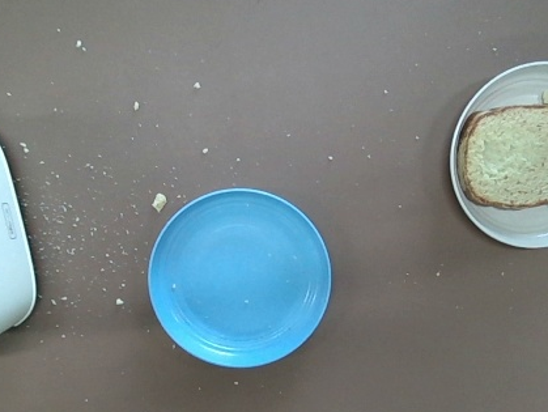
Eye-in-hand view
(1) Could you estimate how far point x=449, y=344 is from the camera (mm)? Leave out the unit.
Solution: 586
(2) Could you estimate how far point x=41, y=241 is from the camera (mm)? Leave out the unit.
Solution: 552
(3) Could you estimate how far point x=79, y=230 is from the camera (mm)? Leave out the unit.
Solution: 554
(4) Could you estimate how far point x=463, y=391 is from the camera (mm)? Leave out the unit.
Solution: 590
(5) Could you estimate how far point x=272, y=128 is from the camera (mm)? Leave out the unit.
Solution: 561
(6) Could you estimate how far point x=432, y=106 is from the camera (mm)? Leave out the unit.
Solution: 569
